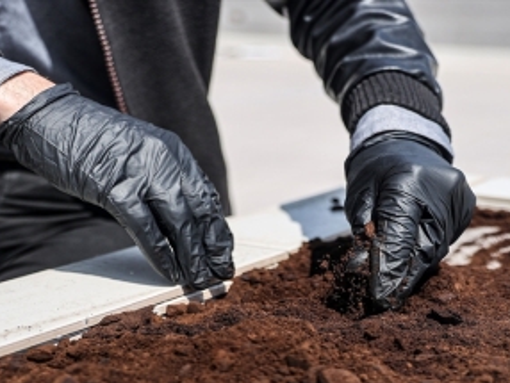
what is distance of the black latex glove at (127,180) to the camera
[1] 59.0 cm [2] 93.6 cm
[2] 93.6 cm
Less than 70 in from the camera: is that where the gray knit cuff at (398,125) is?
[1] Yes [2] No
[1] Yes
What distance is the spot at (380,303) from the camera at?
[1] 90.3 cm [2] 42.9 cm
[1] 90.3 cm
